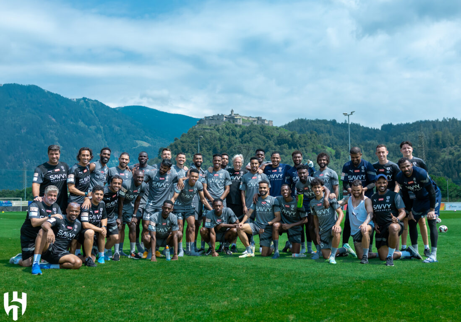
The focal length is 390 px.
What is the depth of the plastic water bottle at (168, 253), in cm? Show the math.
Opposite edges: (166, 245), (168, 260)
Physical size ≈ 31.5 cm
Size in the image = sqrt((168 - 166)^2 + (260 - 245)^2) = 15 px
Depth = focal length * physical size / size in the image = 390 * 31.5 / 15 = 819.0 cm
